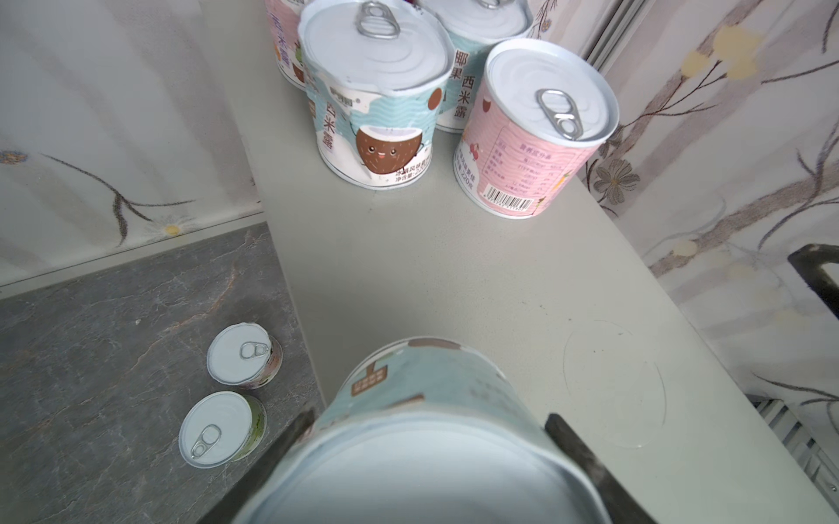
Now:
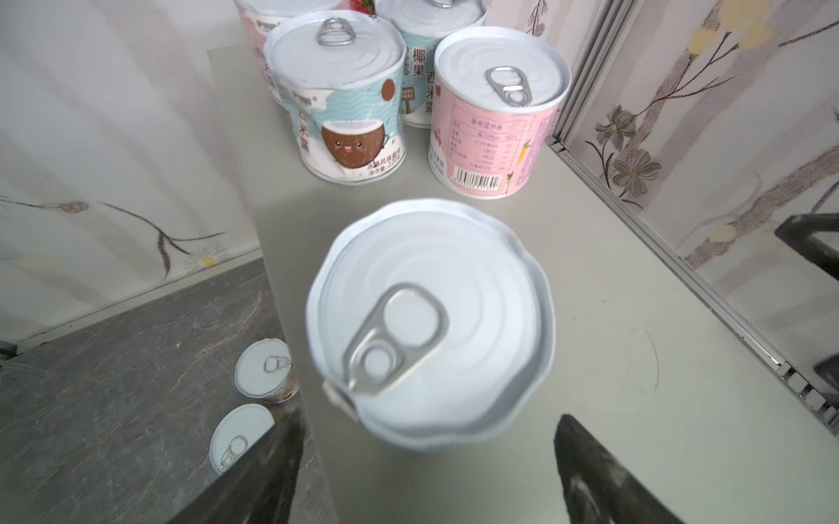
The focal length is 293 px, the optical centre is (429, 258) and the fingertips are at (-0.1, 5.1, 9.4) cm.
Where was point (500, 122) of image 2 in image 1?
[550, 153]
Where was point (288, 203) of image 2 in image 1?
[304, 204]
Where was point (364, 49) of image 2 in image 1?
[409, 47]
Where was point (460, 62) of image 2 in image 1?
[511, 77]
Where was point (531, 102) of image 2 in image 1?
[582, 136]
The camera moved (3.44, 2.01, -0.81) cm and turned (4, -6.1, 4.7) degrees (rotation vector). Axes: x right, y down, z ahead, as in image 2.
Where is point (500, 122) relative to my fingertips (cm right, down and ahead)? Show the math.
In image 1: (550, 153)
Lens distortion: small
Without the rotation = (550, 153) rotated by (-4, 6.1, -4.7) degrees = (576, 160)
Parallax in x = 576 - 500 = 76 px
Pixels from centre = 576 - 429 = 147 px
Depth = (focal length × move right - pixels from centre × move ahead) / parallax = (293 × 3.44 - 147 × (-0.81)) / 76 = (1007.92 - (-119.07)) / 76 = 1126.99 / 76 = 14.8 cm
Right of the camera ≈ 3.6 cm
Down from the camera ≈ -6.5 cm
From the fingertips = (right, down, depth) - fingertips = (3.6, -6.5, 14.8) - (-0.1, 5.1, 9.4) = (3.7, -11.6, 5.4) cm
Would the fingertips close on that exact spot? no
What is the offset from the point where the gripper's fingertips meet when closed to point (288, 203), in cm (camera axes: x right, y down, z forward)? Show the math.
In image 1: (304, 204)
Lens distortion: small
Without the rotation = (304, 204) rotated by (-4, 6.1, -4.7) degrees = (337, 235)
Parallax in x = 337 - 288 = 49 px
Pixels from centre = 337 - 429 = -92 px
Depth = (focal length × move right - pixels from centre × move ahead) / parallax = (293 × 3.44 - (-92) × (-0.81)) / 49 = (1007.92 - 74.52) / 49 = 933.4 / 49 = 19.0 cm
Right of the camera ≈ -9.2 cm
Down from the camera ≈ -3.4 cm
From the fingertips = (right, down, depth) - fingertips = (-9.2, -3.4, 19.0) - (-0.1, 5.1, 9.4) = (-9.1, -8.5, 9.6) cm
Would the fingertips close on that exact spot? no
